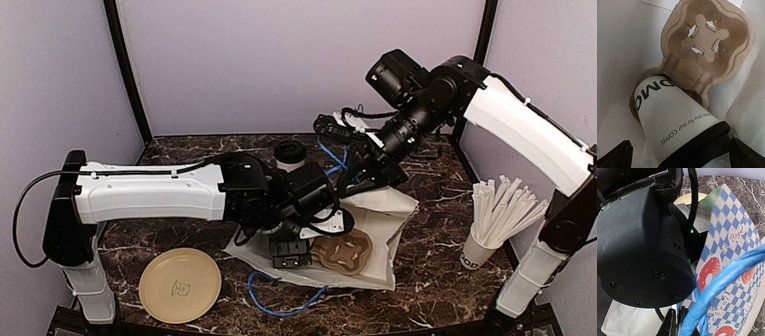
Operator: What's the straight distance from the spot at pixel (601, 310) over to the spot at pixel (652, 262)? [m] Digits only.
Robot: 0.538
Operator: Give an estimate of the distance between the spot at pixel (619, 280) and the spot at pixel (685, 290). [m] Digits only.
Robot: 0.036
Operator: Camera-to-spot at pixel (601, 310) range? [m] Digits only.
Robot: 0.391
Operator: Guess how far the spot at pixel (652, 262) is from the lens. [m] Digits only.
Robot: 0.047
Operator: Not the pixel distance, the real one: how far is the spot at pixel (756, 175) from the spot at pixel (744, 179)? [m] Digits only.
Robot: 0.124
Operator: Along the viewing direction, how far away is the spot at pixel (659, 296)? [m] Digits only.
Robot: 0.068
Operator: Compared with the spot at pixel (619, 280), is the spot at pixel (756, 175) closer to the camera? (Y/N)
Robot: N
